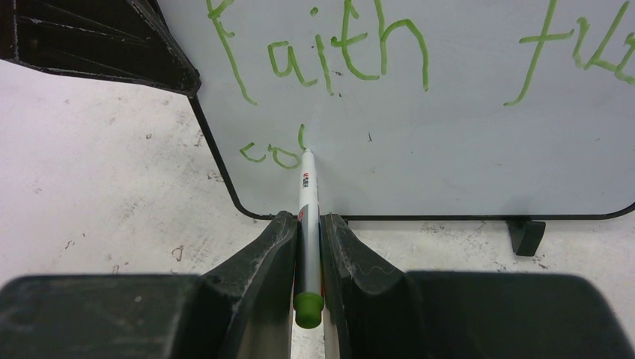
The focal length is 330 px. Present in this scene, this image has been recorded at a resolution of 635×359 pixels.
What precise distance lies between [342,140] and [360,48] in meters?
0.060

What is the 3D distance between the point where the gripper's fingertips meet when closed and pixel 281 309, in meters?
0.075

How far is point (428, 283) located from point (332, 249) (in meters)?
0.065

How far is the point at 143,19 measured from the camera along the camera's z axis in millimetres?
149

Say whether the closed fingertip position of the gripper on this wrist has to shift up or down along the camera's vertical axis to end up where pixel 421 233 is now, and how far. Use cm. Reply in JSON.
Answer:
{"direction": "down", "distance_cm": 2.7}

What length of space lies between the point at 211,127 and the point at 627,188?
0.277 m

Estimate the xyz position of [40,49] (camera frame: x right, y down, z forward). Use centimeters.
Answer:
(-12.0, -5.7, 14.0)

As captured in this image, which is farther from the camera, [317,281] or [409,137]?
[409,137]

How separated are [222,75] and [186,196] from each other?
0.161 meters

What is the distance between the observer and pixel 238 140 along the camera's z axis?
0.216 metres

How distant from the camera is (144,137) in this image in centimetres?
34.7

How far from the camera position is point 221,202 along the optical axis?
0.301 meters

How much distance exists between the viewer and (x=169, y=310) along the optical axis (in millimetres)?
30

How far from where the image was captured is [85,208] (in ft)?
1.043

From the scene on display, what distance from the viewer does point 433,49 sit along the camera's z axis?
0.164 metres

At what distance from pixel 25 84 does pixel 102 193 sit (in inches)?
8.98

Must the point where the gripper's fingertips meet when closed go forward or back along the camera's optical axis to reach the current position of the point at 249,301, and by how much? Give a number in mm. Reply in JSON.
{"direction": "back", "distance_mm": 109}

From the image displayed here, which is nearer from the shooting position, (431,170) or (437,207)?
(431,170)

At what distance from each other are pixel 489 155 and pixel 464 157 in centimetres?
1.5

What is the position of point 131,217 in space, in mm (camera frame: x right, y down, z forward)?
(-174, 37, 306)

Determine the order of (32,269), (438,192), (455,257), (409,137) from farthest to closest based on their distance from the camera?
(32,269) > (455,257) > (438,192) > (409,137)

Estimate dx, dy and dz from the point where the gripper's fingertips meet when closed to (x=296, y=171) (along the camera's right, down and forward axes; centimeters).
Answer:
(-1.1, -2.3, 8.4)

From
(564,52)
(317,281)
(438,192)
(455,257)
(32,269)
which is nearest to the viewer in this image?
(317,281)

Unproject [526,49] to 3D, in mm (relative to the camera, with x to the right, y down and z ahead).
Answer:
(104, -64, 159)

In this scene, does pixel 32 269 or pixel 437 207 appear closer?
pixel 437 207

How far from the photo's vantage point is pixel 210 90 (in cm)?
19.2

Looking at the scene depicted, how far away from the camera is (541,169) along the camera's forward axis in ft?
0.686
